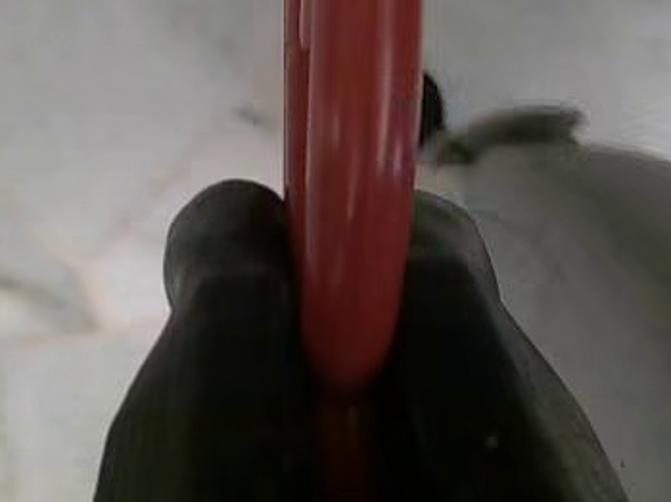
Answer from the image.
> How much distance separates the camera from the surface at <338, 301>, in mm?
63 millimetres
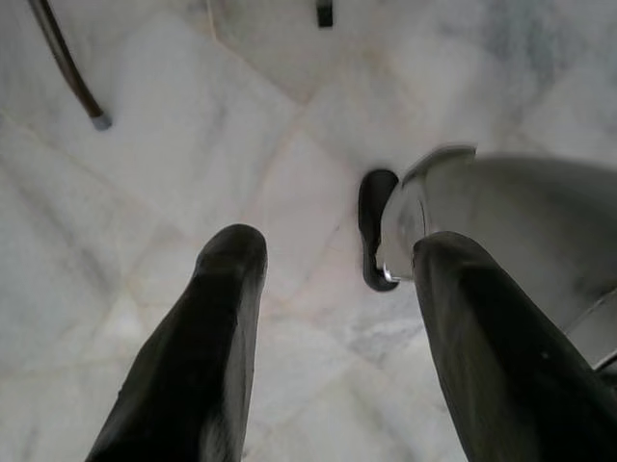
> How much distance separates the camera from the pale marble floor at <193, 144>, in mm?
617 millimetres
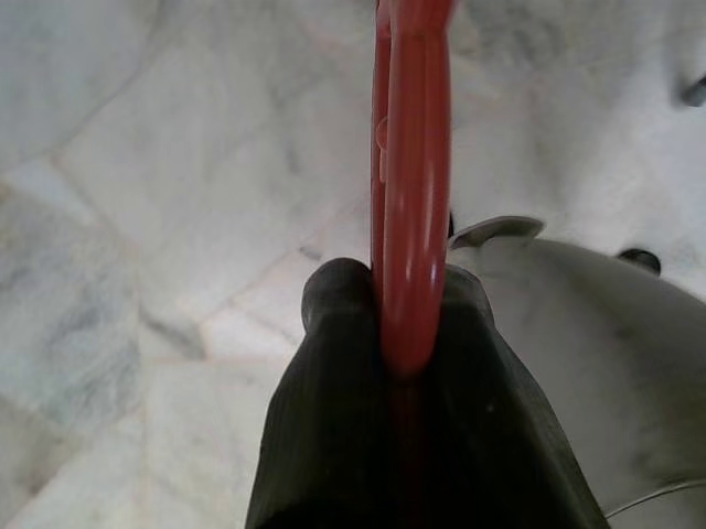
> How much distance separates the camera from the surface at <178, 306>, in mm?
673 millimetres
